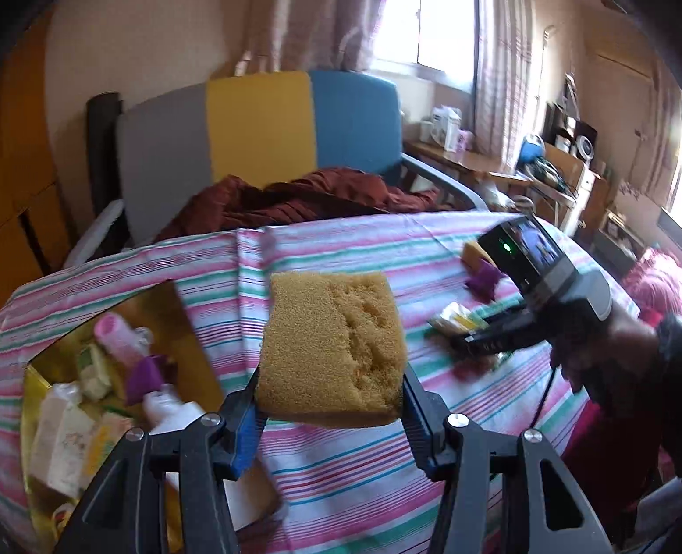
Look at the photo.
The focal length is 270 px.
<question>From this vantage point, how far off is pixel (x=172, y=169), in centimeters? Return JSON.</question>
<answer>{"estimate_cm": 77.7}</answer>
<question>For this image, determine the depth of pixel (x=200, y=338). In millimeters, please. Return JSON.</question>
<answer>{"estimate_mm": 279}</answer>
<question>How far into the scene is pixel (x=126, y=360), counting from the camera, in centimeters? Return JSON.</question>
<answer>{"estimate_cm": 22.0}</answer>
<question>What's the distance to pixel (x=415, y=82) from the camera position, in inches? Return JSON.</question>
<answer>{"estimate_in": 45.5}</answer>
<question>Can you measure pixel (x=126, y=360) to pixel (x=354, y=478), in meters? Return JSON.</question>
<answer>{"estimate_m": 0.266}</answer>
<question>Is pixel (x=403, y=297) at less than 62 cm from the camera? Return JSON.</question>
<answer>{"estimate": true}</answer>
